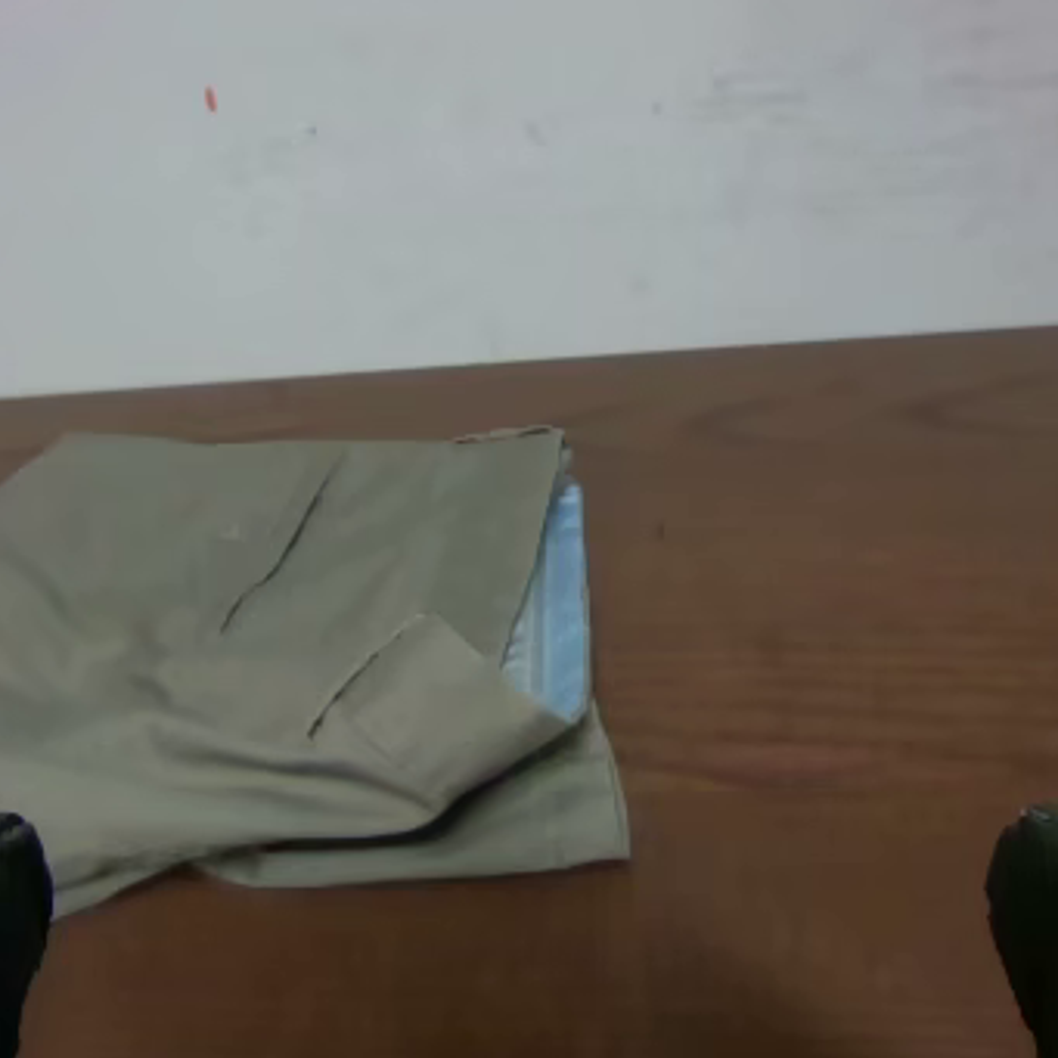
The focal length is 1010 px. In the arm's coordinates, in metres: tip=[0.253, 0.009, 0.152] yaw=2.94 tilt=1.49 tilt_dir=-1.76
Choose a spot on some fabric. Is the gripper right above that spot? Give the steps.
Fabric: at (181, 659)
Going straight down, the gripper lands: below the picture
Error right in the picture ≈ -0.130 m
Error up in the picture ≈ 0.212 m
Picture right, in the arm's axes = (cos(yaw), sin(yaw)) = (cos(2.94), sin(2.94)) = (-0.980, 0.200)
Picture up, in the arm's axes = (-sin(yaw), cos(yaw)) = (-0.200, -0.980)
Move = error right × picture right + error up × picture up = -0.130 × (-0.980, 0.200) + 0.212 × (-0.200, -0.980) = (0.085, -0.234) m
Goal = tip + move = (0.253, 0.009) + (0.085, -0.234) = (0.338, -0.225) m
Distance to move = √(0.085² + (-0.234)²) = 0.249 m
Lined up (within 0.02 m)? 0.249 ≥ 0.02, so no
